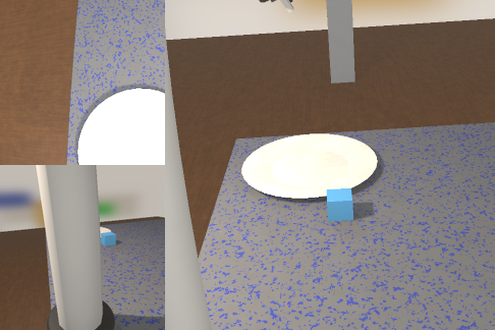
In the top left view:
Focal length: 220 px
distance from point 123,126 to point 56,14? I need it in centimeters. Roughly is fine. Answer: Roughly 138 centimeters in a straight line.
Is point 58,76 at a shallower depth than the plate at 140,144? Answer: no
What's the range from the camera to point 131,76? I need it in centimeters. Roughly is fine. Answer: Roughly 47 centimeters.
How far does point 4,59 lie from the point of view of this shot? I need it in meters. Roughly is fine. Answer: Estimated at 1.71 meters.
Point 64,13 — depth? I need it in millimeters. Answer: Depth: 1609 millimeters.
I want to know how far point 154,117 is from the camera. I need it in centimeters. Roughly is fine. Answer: I'd say 42 centimeters.
